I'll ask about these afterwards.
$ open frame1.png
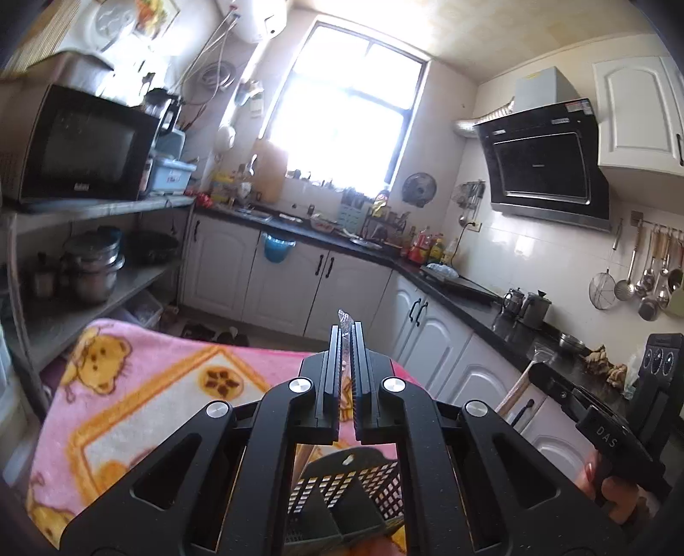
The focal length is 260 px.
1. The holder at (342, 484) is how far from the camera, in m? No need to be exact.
Somewhere near 0.2m.
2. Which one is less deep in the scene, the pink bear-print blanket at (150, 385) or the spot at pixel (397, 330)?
That would be the pink bear-print blanket at (150, 385).
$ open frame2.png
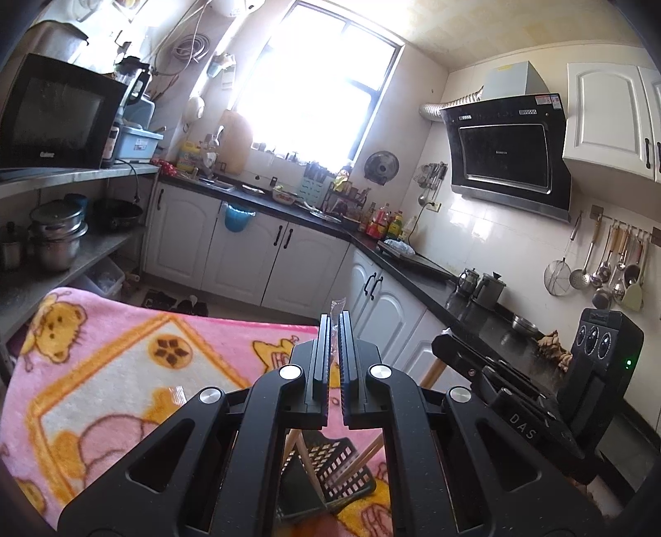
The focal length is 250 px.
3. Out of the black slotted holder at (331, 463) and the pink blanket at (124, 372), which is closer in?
That would be the black slotted holder.
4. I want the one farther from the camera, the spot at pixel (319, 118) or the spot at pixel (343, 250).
the spot at pixel (319, 118)
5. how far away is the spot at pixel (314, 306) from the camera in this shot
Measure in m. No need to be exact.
Its depth is about 1.7m.
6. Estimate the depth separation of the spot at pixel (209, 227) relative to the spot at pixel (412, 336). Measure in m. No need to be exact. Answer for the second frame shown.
About 0.4m.
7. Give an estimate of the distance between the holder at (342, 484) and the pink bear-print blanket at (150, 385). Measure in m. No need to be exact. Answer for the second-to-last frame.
Roughly 0.4m in a straight line.
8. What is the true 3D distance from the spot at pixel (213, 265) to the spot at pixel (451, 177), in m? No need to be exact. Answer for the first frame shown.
Estimated: 2.0m.
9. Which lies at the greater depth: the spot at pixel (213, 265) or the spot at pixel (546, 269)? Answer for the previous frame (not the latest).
The spot at pixel (213, 265) is the more distant one.
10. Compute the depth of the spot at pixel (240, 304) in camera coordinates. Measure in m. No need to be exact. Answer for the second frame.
Its depth is about 1.6m.
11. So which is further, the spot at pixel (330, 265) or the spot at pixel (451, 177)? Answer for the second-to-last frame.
the spot at pixel (451, 177)
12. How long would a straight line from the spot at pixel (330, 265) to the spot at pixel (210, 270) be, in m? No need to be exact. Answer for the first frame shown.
About 0.7m apart.
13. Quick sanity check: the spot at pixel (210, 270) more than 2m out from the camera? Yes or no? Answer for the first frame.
no
